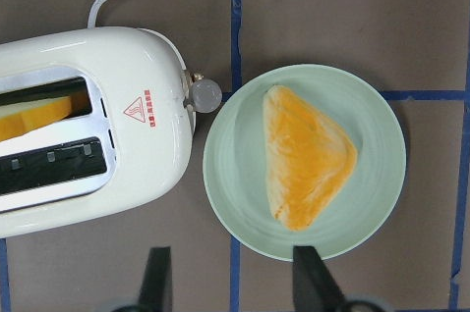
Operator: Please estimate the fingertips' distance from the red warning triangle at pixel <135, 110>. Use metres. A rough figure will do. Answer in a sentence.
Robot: The gap between the jaw tips and the red warning triangle at pixel <135, 110> is about 0.16 metres.
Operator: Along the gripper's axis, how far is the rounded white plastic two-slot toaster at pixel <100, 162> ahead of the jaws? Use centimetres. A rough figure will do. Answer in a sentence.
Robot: Projected onto the approach axis, the distance from the fingertips to the rounded white plastic two-slot toaster at pixel <100, 162> comes to 18 centimetres.
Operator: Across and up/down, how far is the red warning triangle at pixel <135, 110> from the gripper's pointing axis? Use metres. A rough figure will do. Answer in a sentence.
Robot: To center the red warning triangle at pixel <135, 110> on the tool axis, the gripper moves 0.05 metres to the left and 0.04 metres up.
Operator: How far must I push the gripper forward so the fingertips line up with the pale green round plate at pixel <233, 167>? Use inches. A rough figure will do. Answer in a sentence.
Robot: The approach depth from the fingertips to the pale green round plate at pixel <233, 167> is about 12 inches.
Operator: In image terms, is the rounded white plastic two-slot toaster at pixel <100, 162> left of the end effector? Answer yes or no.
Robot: Yes
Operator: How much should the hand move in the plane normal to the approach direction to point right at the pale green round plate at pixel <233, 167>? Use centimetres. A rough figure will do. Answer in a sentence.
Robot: To line the gripper up with the pale green round plate at pixel <233, 167> in its own frame, it should move 2 centimetres to the right and 3 centimetres down.
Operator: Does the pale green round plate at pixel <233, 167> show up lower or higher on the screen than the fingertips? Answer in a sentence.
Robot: In the photo, the pale green round plate at pixel <233, 167> appears higher than the fingertips.
